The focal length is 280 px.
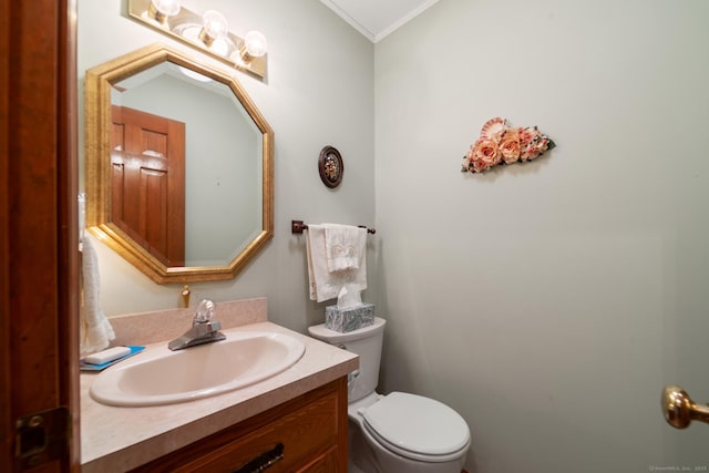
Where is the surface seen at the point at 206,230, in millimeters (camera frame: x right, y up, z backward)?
(-586, 22, -1116)

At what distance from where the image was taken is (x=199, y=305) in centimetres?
95

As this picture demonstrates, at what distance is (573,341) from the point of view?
3.61 feet

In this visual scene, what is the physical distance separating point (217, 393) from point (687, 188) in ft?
4.87

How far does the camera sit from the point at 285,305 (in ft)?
4.35

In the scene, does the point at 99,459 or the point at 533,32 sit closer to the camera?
the point at 99,459

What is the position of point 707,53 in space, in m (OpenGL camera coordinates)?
(1.09, 0.57, -0.87)

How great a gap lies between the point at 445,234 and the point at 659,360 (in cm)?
87

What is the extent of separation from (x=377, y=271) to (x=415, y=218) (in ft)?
1.39

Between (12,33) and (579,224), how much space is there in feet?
4.82

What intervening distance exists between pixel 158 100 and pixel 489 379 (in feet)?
5.86

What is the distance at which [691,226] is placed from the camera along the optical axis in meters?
0.90

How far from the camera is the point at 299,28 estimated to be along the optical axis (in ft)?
4.61

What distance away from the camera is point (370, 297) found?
1.75 metres

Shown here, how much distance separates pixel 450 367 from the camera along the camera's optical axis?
4.72 ft

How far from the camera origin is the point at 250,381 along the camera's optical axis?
0.66 m

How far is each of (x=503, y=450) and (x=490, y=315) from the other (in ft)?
1.96

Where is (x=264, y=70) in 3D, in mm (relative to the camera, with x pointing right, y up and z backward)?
(-407, 749, -1270)

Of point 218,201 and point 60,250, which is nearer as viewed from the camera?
point 60,250

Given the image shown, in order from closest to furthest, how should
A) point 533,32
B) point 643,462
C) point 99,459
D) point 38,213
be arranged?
point 38,213
point 99,459
point 643,462
point 533,32

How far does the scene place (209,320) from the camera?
3.17 ft

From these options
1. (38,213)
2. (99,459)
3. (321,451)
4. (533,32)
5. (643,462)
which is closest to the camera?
(38,213)

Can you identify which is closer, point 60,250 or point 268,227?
point 60,250
